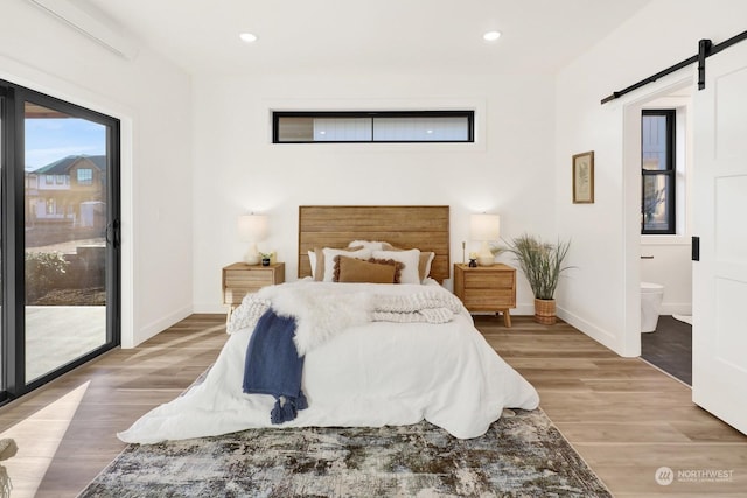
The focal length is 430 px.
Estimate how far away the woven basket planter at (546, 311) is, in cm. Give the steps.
Edge pixels: (545, 299), (545, 324)
Physical span ~ 27.3 cm
Apparent span = 324 - 299 = 25 px
Distance from the camera = focal length * physical span / apparent span = 430 * 27.3 / 25 = 469.6 cm
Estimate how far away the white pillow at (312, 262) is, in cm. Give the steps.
Edge pixels: (308, 250), (313, 278)
Physical span ~ 31.2 cm
Apparent span = sqrt((313 - 308)**2 + (278 - 250)**2) = 28 px
Distance from the camera = focal length * physical span / apparent span = 430 * 31.2 / 28 = 479.1 cm
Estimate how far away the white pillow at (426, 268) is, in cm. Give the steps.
Edge pixels: (427, 251), (422, 283)
Physical span ~ 34.2 cm
Apparent span = sqrt((427 - 422)**2 + (283 - 251)**2) = 32 px
Distance from the camera = focal length * physical span / apparent span = 430 * 34.2 / 32 = 459.6 cm
